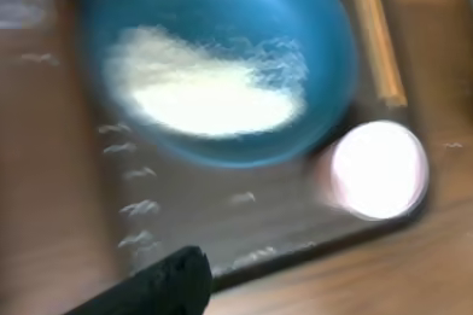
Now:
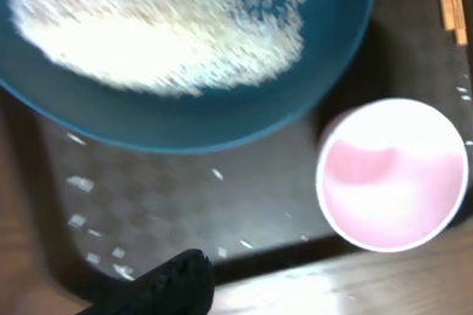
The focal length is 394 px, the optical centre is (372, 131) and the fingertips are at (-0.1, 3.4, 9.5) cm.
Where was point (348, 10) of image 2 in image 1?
[336, 82]
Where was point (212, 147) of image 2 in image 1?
[248, 164]
